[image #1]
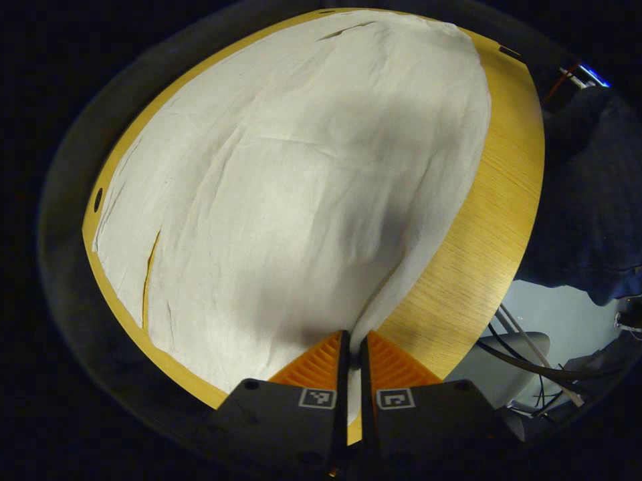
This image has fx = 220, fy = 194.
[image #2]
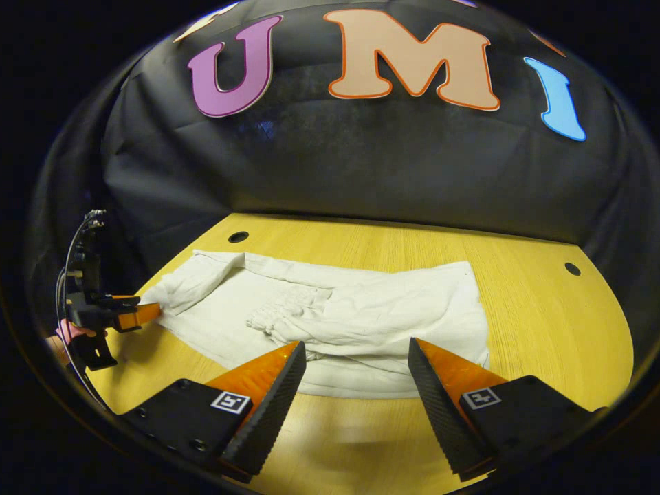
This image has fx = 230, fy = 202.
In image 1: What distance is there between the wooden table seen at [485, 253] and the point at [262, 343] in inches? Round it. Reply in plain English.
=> Taking depth into account, the wooden table seen at [485, 253] and the point at [262, 343] are 7 inches apart.
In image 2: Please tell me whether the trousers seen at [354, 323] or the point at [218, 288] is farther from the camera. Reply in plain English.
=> In terms of distance to the camera, between the trousers seen at [354, 323] and the point at [218, 288] the larger belongs to the point at [218, 288].
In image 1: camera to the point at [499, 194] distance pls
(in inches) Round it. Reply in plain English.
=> The camera is separated from the point at [499, 194] by 4 inches.
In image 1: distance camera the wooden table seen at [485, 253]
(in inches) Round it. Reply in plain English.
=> The wooden table seen at [485, 253] sits 4 inches from the camera.
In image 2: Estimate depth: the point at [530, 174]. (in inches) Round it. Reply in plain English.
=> The camera is separated from the point at [530, 174] by 12 inches.
